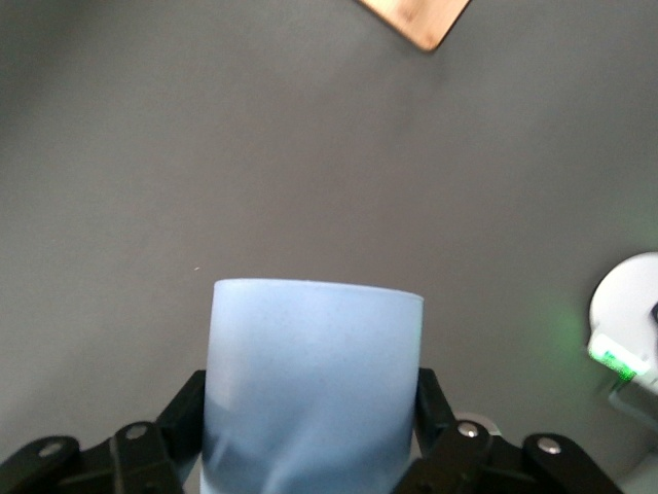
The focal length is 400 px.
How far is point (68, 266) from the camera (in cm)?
56.5
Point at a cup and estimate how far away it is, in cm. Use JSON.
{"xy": [312, 373], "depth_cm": 11.0}
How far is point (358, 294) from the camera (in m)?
0.112
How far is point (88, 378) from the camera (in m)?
0.602
